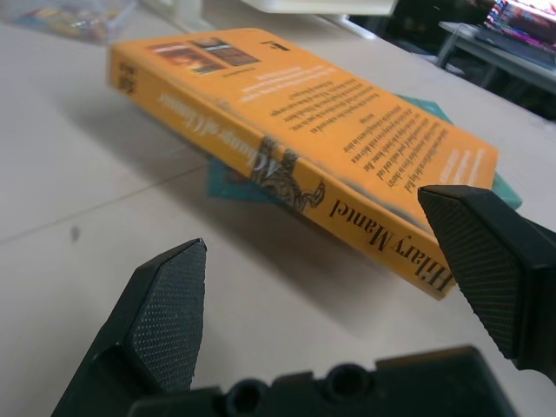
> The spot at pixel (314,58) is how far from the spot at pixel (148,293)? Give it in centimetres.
Straight line: 27.7 centimetres.
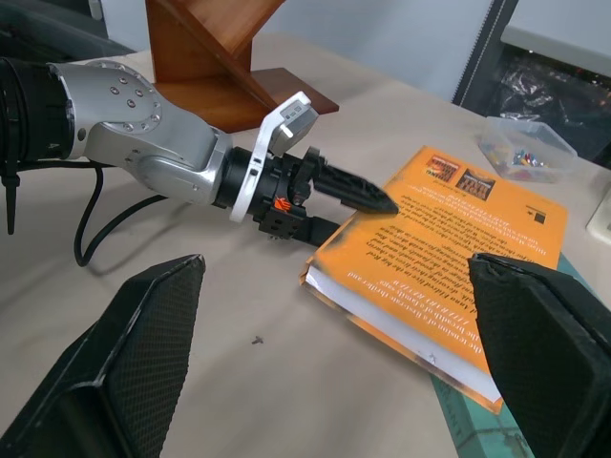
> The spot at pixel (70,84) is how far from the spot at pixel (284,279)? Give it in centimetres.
Straight line: 20.7 centimetres.
